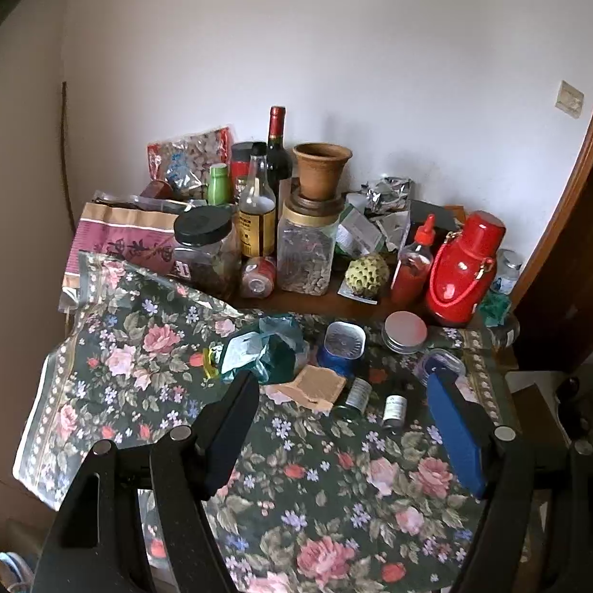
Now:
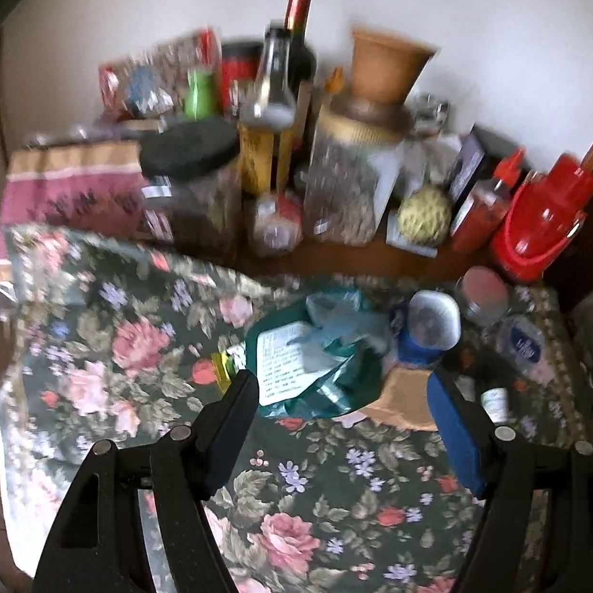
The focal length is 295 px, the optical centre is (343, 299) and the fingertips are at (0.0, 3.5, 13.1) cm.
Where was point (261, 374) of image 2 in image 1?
[226, 357]
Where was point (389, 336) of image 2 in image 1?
[302, 342]
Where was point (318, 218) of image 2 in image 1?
[285, 275]
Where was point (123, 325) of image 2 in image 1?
[153, 327]
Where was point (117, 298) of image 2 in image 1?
[153, 310]
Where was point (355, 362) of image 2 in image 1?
[271, 349]
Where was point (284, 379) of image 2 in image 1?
[236, 358]
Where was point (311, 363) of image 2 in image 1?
[251, 350]
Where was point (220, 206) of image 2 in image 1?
[220, 262]
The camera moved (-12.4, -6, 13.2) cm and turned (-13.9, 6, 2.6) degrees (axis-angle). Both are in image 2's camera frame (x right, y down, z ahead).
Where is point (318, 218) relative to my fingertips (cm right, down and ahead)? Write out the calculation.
Same point in image 1: (285, 275)
Lens distortion: small
With the camera's turn undone = (285, 275) rotated by (13.9, -6, -2.6) degrees = (245, 202)
Parallax in x = 245 - 318 = -73 px
Pixels from centre = 245 - 343 = -98 px
Depth = (focal length * move right - pixels from centre * move ahead) / parallax = (295 * (-12.4) - (-98) * 13.2) / (-73) = (-3658 - (-1293.6)) / (-73) = -2364.4 / (-73) = 32.4 cm
Right of the camera ~ -2.8 cm
Down from the camera ~ -9.1 cm
From the fingertips = (right, down, depth) - fingertips = (-2.8, -9.1, 32.4) - (0.0, 3.5, 13.1) = (-2.8, -12.6, 19.3) cm
Between the fingers? no
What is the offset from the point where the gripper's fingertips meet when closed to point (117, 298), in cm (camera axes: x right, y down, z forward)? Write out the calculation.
Same point in image 1: (153, 310)
Lens distortion: too large to triangulate
Depth ~ 22.2 cm
Right of the camera ~ -21.6 cm
Down from the camera ~ -0.1 cm
From the fingertips = (right, down, depth) - fingertips = (-21.6, -0.1, 22.2) - (0.0, 3.5, 13.1) = (-21.6, -3.6, 9.1) cm
Between the fingers? no
